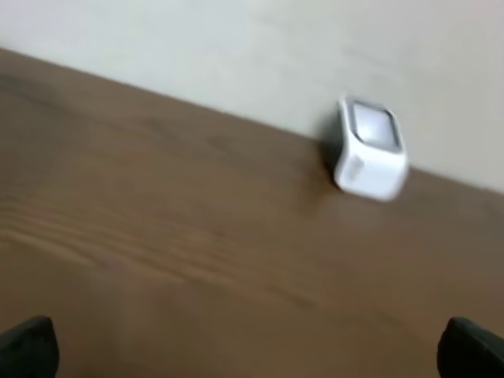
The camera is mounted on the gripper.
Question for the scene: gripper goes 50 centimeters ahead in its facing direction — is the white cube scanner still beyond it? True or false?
False.
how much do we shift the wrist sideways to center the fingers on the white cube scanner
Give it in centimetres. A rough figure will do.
14 centimeters right.
